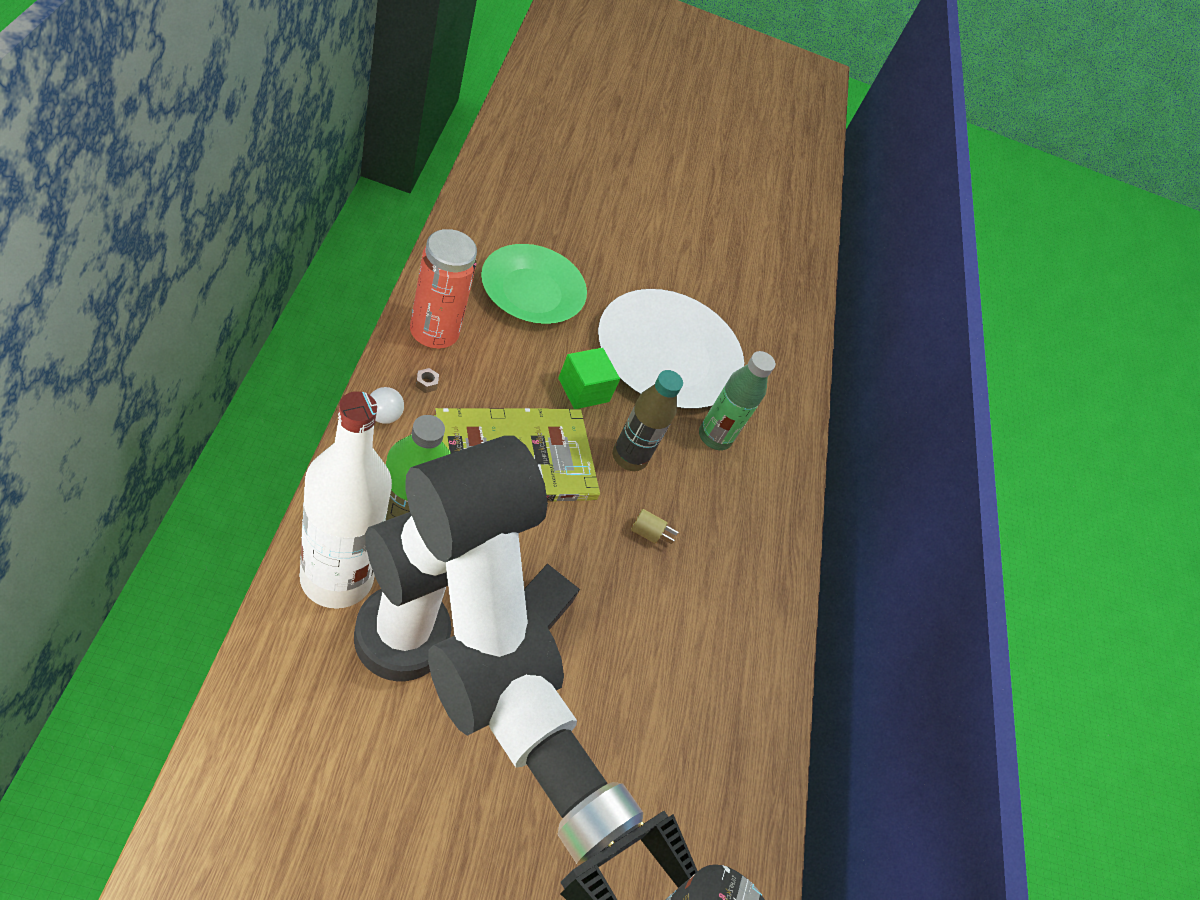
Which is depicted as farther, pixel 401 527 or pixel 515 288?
pixel 515 288

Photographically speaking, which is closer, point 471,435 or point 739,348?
point 471,435

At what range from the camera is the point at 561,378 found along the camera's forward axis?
124.4 centimetres

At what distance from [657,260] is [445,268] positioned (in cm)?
42.8

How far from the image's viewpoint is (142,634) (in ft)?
5.318

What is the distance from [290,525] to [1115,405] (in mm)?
2449

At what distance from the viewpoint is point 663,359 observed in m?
1.320

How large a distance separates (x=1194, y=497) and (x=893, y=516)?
6.067 feet

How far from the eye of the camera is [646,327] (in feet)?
4.416

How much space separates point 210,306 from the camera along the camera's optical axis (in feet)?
5.322

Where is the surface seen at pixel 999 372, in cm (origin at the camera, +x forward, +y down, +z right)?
(264.2, -21.3, 109.8)

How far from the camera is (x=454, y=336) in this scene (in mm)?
1217

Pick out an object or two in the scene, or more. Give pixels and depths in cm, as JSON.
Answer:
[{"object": "plug", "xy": [652, 527], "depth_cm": 112.9}, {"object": "nut", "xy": [426, 385], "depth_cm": 117.2}]

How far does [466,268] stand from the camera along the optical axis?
112.0 centimetres

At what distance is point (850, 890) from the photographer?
0.994 meters

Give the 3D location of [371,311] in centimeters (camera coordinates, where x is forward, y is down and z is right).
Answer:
(215.4, -31.0, -51.2)

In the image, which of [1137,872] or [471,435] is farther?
[1137,872]

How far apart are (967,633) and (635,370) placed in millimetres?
551
